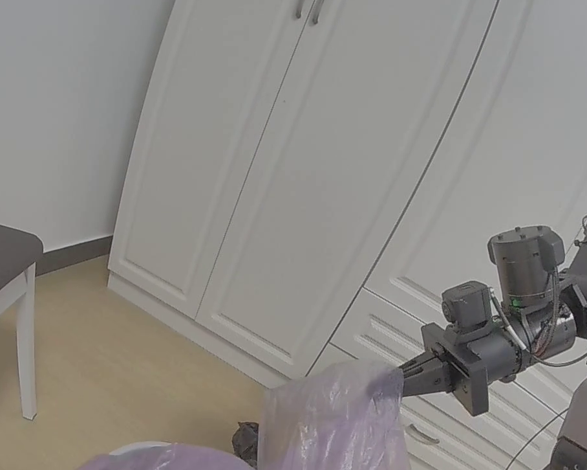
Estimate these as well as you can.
1. Judging from the image, how far is the spot at (309, 50) from the spot at (87, 150)? Answer in cm.
79.1 cm
2. Give me the range from the camera to the spot at (158, 32). Answer in cm.
115.1 cm
3. distance from camera to the spot at (283, 248)? Answer in cm.
92.7 cm
4. How far into the scene is the spot at (437, 305), counting from the camera? Answer in cm.
83.5 cm
5. Is it the case that the spot at (309, 50) is closer to the camera than the spot at (1, 423)?
no
6. How far does the spot at (158, 32) sit from the spot at (1, 423)? Answer in cm.
135.9 cm
